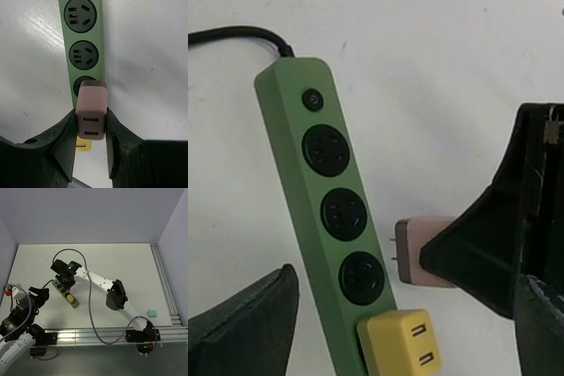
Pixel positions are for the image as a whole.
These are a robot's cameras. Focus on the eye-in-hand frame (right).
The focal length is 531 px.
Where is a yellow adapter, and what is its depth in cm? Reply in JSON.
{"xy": [402, 346], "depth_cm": 31.4}
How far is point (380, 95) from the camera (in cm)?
43.9
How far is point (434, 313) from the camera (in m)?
0.44
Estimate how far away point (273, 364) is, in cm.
12.8
